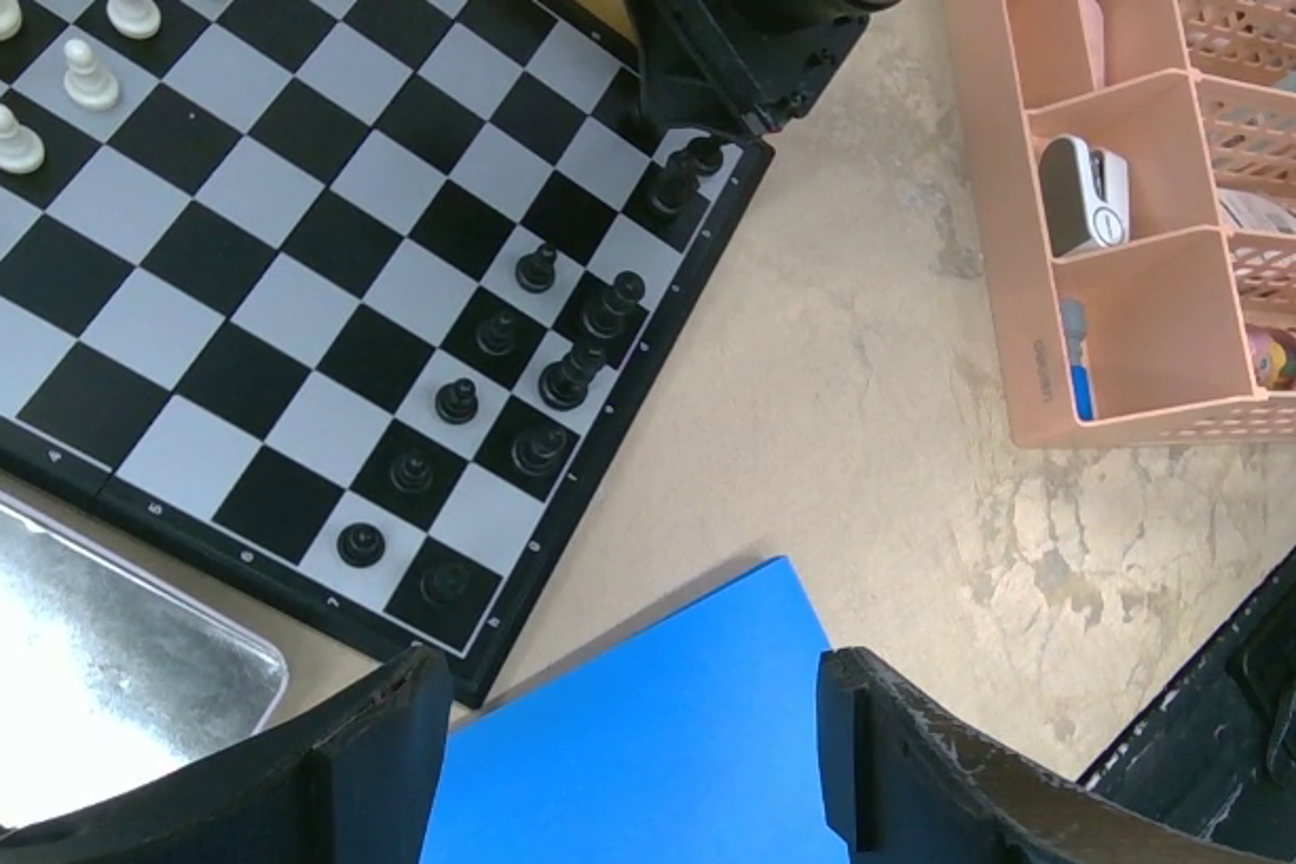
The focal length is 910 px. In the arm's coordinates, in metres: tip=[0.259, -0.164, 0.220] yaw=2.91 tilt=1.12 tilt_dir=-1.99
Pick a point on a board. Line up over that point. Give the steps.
Board: at (189, 343)
Going straight down, the gripper lands at: (469, 711)
Offset right in the picture ≈ -0.103 m
Offset up in the picture ≈ 0.120 m
Picture right, in the arm's axes = (cos(yaw), sin(yaw)) = (cos(2.91), sin(2.91)) = (-0.973, 0.230)
Picture up, in the arm's axes = (-sin(yaw), cos(yaw)) = (-0.230, -0.973)
Move = offset right × picture right + offset up × picture up = -0.103 × (-0.973, 0.230) + 0.120 × (-0.230, -0.973) = (0.073, -0.140) m
New position = tip + move = (0.259, -0.164) + (0.073, -0.140) = (0.332, -0.304) m
Length of the move = √(0.073² + (-0.140)²) = 0.158 m
Lined up before the move (within 0.02 m)? 0.158 ≥ 0.02, so no
